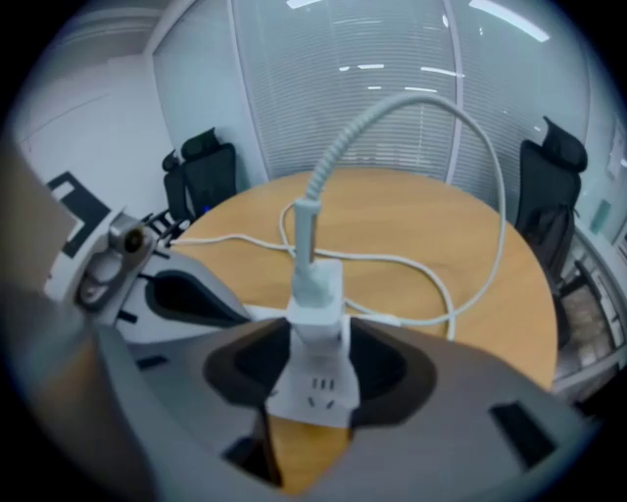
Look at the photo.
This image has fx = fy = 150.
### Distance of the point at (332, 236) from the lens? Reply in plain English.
I'd say 0.262 m.

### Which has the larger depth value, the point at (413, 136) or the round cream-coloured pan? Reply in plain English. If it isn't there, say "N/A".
N/A

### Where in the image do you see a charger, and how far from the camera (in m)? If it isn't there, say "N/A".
(315, 289), 0.069 m

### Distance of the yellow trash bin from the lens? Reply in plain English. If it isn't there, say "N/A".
N/A

